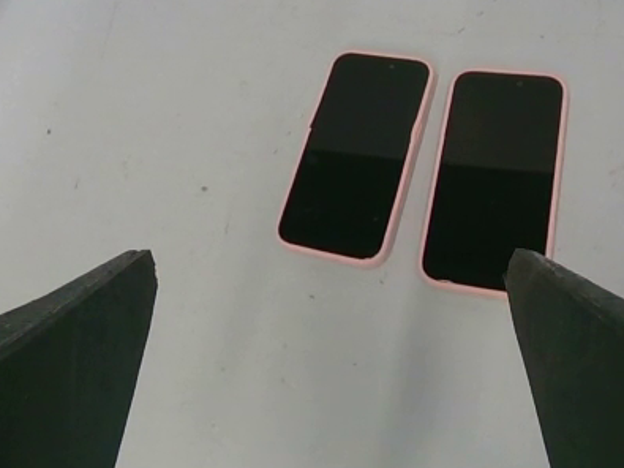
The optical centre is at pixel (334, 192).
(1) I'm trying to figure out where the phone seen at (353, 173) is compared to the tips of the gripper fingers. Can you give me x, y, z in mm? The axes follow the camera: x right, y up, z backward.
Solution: [13, 30, -253]
